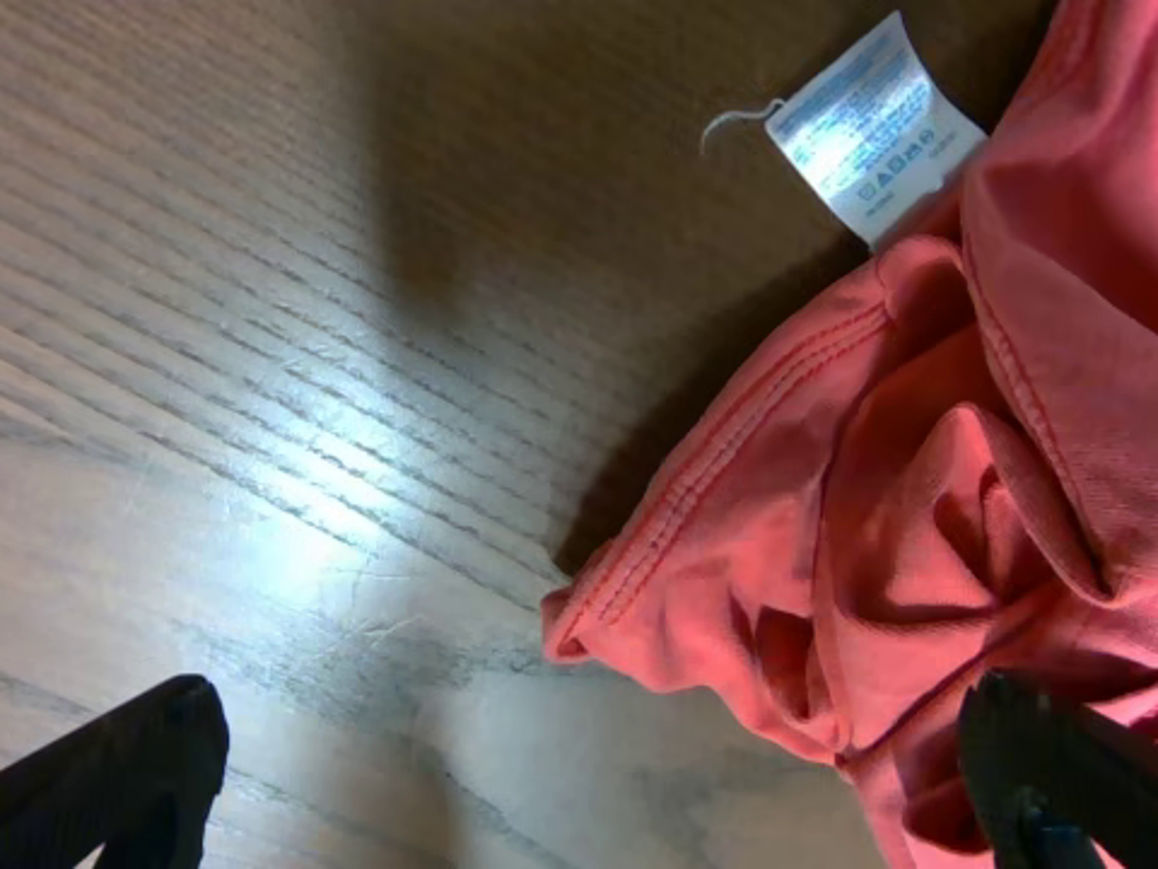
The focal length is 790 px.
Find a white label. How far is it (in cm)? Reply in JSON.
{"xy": [869, 131], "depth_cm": 16.4}
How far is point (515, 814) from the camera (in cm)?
21.4
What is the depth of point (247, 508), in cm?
17.7
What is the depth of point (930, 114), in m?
0.164
